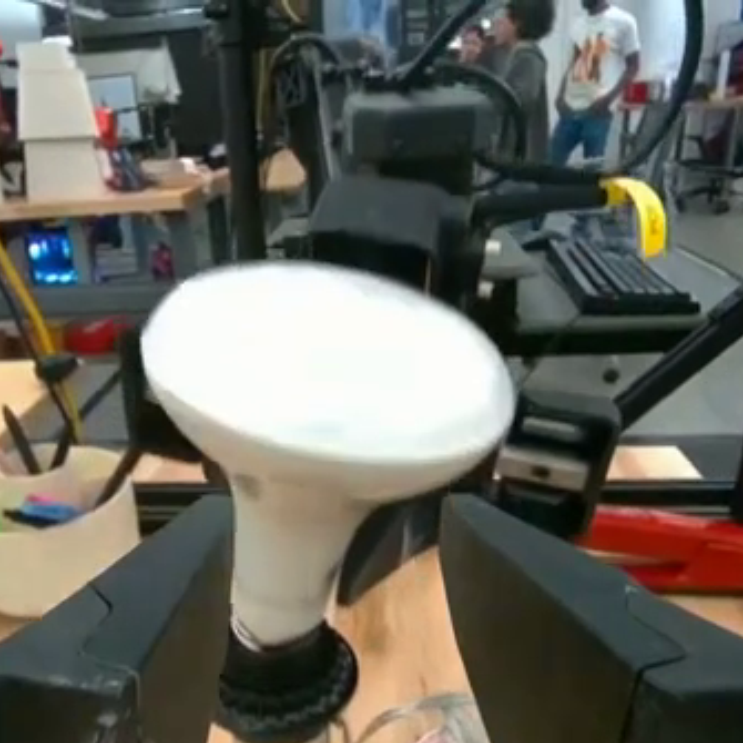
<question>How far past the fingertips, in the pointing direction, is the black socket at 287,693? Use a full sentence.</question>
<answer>In the gripper's forward direction, the gap from the tips to the black socket at 287,693 measures 3.8 in.</answer>
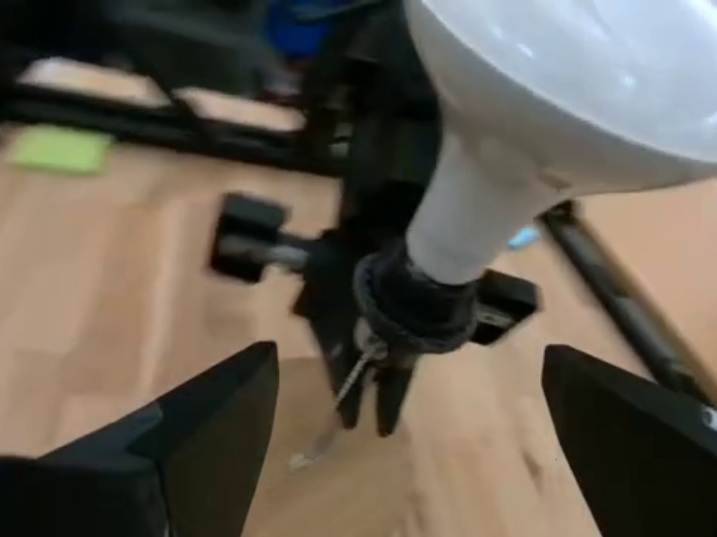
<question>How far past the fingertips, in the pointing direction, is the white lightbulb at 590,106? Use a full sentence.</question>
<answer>In the gripper's forward direction, the gap from the tips to the white lightbulb at 590,106 measures 1.0 in.</answer>
